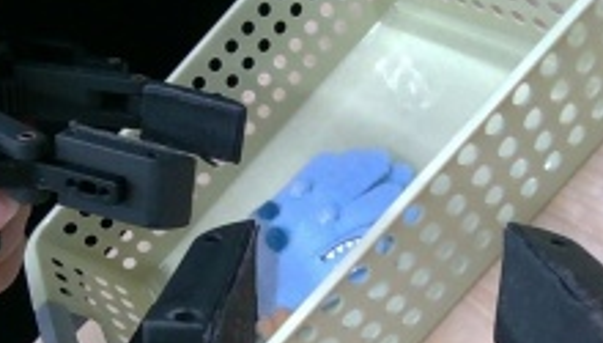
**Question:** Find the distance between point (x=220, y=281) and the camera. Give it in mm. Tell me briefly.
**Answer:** 85 mm, roughly.

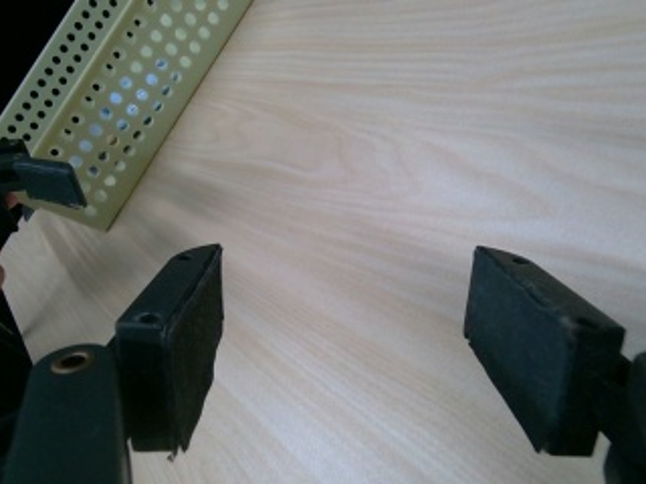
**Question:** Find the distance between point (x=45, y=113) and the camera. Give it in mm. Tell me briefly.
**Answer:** 481 mm, roughly.

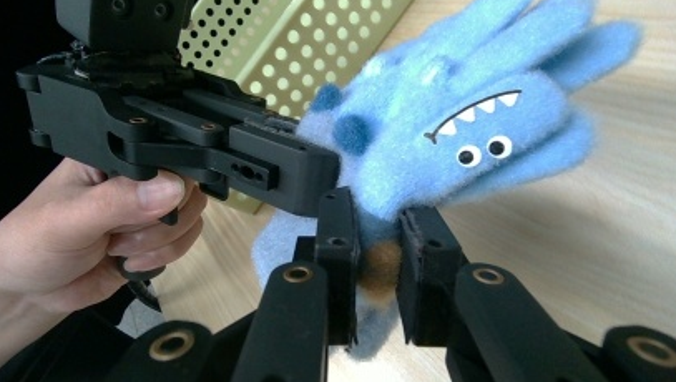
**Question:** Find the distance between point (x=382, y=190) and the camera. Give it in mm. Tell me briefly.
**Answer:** 88 mm, roughly.

